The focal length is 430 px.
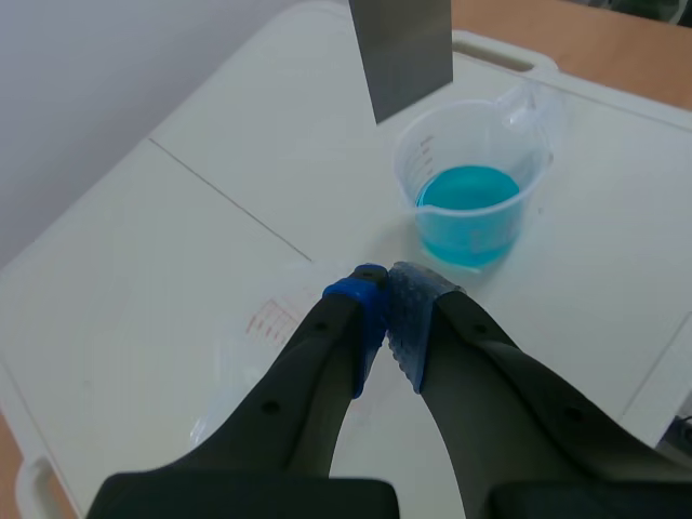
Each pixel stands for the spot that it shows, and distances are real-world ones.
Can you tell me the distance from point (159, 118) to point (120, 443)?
49.0 centimetres

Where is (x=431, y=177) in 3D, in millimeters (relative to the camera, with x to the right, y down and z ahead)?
(62, -69, 323)

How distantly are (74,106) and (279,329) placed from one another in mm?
453

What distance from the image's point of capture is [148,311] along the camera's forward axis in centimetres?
37.9

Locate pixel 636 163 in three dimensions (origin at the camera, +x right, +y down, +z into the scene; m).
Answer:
(0.216, -0.079, 0.317)

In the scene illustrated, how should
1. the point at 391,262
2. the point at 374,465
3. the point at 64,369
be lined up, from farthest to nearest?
the point at 64,369 > the point at 391,262 > the point at 374,465

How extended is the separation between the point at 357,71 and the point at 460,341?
0.435m

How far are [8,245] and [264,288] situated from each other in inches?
17.89

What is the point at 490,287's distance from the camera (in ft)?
1.002

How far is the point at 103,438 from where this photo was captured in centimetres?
33.3

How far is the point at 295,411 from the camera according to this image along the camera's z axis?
58 mm

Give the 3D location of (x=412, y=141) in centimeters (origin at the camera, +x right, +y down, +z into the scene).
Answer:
(4.3, -8.7, 29.1)

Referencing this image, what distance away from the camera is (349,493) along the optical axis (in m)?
0.039

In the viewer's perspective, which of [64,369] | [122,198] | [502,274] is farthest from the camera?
[122,198]

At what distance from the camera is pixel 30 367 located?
1.258 ft

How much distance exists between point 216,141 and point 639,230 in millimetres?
400

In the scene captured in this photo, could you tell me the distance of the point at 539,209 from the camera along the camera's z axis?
32.2cm

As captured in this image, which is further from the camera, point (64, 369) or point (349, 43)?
point (349, 43)

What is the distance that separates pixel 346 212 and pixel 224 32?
453mm

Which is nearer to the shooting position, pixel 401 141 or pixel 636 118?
pixel 401 141

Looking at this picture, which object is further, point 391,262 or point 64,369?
point 64,369

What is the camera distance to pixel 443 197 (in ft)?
1.054

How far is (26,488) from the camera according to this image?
33.5 cm
